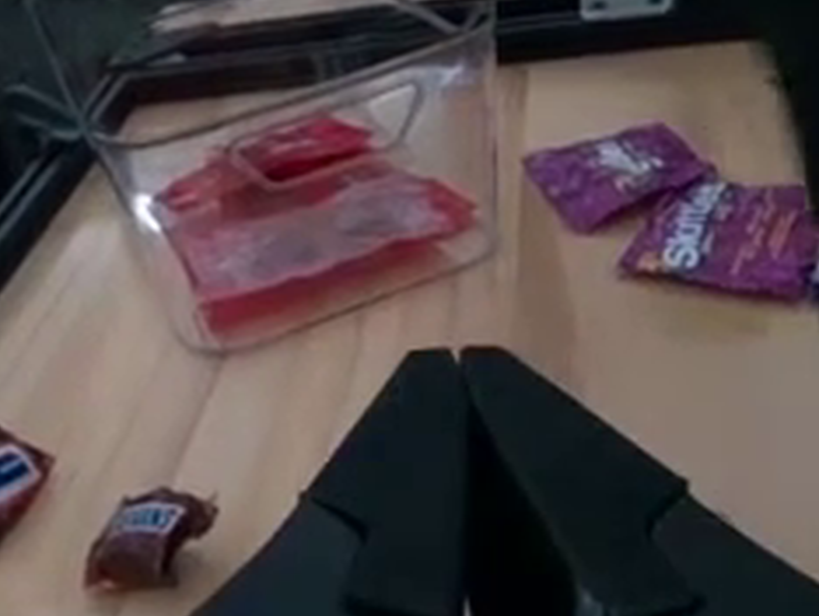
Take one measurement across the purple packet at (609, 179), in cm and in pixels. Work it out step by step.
Real span: about 7.2 cm
Opposite edges: (545, 195), (702, 157)
Apparent span = sqrt((702 - 545)^2 + (195 - 157)^2) = 162 px
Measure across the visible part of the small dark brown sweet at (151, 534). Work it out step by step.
Real span: about 3.7 cm
Opposite edges: (118, 591), (177, 492)
Apparent span = sqrt((177 - 118)^2 + (591 - 492)^2) = 115 px
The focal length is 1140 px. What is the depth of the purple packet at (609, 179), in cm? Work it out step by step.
Depth = focal length * real span / apparent span = 1140 * 7.2 / 162 = 50.7 cm
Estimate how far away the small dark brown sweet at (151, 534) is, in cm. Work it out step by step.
Depth = focal length * real span / apparent span = 1140 * 3.7 / 115 = 36.7 cm
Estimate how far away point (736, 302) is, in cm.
42.9
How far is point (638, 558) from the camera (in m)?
0.066
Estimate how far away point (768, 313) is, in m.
0.419
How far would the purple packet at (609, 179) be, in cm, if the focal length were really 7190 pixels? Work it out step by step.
Depth = focal length * real span / apparent span = 7190 * 7.2 / 162 = 319.6 cm
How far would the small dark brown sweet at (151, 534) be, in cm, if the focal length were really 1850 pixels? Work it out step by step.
Depth = focal length * real span / apparent span = 1850 * 3.7 / 115 = 59.5 cm
